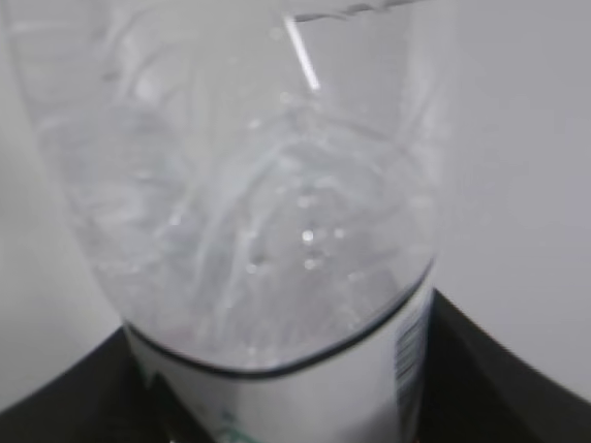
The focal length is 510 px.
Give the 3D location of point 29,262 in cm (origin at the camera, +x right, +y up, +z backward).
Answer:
(-11.4, -1.8, -22.1)

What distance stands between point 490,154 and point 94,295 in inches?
11.74

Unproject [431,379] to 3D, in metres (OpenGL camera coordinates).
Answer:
(0.025, -0.030, -0.096)

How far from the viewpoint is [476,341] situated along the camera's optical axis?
9.0cm

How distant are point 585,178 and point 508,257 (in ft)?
0.259

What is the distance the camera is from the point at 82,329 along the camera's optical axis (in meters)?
0.247

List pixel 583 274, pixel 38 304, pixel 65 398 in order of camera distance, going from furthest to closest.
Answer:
pixel 583 274 → pixel 38 304 → pixel 65 398

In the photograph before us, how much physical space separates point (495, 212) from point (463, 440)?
1.082 feet

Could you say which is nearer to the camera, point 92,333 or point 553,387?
point 553,387

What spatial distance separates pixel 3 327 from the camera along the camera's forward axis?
0.674 feet

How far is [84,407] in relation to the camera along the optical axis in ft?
0.238

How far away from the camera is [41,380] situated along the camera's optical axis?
223mm

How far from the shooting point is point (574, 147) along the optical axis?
14.73 inches

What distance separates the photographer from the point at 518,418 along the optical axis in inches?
2.67

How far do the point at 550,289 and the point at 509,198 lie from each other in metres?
0.071

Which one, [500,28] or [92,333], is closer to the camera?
[92,333]

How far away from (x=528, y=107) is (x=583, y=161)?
5.7cm

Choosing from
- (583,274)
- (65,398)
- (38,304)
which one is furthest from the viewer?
(583,274)

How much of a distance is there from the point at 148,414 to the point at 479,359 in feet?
0.186

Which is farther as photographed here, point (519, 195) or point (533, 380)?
point (519, 195)

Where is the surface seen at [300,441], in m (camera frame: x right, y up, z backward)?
(0.001, -0.033, -0.078)

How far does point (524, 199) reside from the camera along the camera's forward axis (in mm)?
378

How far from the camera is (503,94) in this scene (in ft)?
1.304
